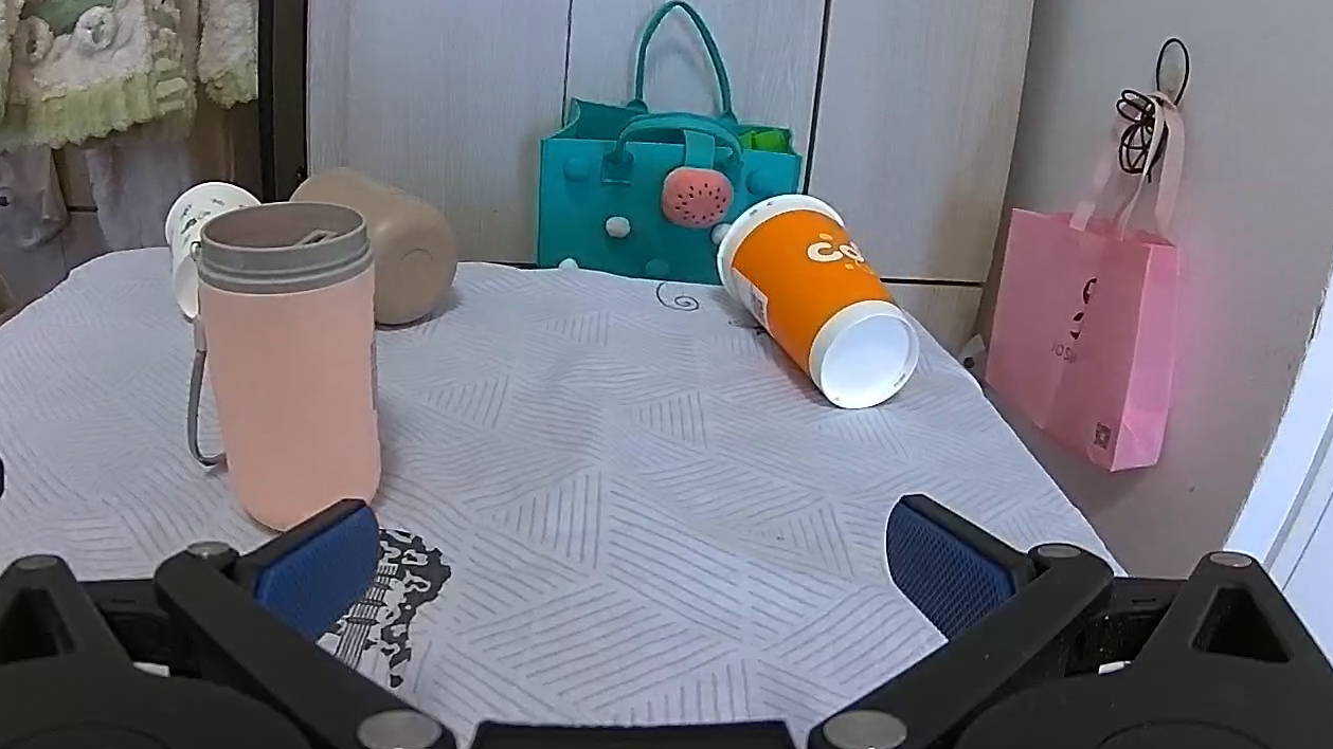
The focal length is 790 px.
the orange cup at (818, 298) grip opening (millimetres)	70
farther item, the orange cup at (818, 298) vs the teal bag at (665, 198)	teal bag
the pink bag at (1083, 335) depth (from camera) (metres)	0.848
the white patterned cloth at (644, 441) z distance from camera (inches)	14.3
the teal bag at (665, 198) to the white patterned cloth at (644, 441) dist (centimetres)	53.7
